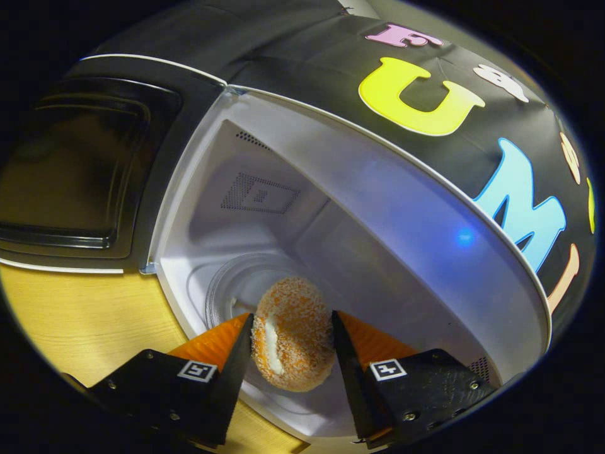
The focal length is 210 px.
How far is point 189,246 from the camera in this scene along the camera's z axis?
20.6cm

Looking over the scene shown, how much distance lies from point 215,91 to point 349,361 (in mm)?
208

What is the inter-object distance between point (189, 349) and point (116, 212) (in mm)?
147

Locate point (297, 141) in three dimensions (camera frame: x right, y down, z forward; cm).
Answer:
(-0.2, -4.5, 8.6)

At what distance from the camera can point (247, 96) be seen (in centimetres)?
10.6

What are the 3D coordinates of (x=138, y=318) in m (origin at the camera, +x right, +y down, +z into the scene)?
(-0.174, 0.111, 0.143)

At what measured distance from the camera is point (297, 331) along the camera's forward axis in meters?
0.106

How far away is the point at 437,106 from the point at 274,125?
547 millimetres

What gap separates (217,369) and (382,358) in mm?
76

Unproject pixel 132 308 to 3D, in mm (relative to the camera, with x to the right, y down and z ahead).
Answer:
(-185, 100, 147)

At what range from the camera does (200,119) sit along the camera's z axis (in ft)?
0.392

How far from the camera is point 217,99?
114 mm

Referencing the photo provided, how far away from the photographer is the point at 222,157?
0.501 ft

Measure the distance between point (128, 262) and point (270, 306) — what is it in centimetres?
18.5

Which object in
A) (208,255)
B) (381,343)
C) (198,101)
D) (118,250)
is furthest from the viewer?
(208,255)

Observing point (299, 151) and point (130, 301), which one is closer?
point (299, 151)

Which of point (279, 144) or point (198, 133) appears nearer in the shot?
point (279, 144)

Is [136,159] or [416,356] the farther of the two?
[136,159]

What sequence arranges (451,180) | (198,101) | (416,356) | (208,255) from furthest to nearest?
1. (451,180)
2. (208,255)
3. (198,101)
4. (416,356)

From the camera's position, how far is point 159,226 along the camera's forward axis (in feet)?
0.548

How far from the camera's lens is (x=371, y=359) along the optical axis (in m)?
0.074

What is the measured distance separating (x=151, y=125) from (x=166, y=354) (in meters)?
0.159

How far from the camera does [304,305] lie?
4.68 inches
